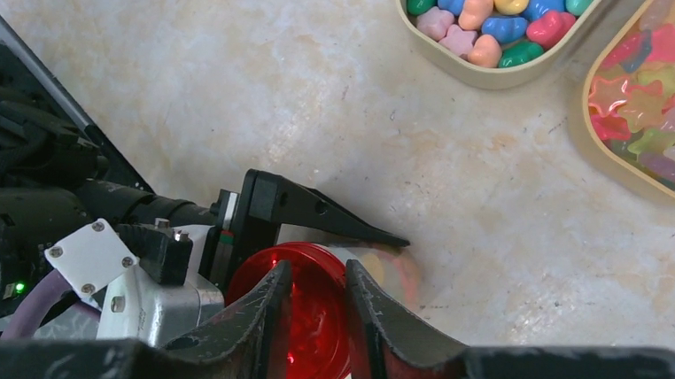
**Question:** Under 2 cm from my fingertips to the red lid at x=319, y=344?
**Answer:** no

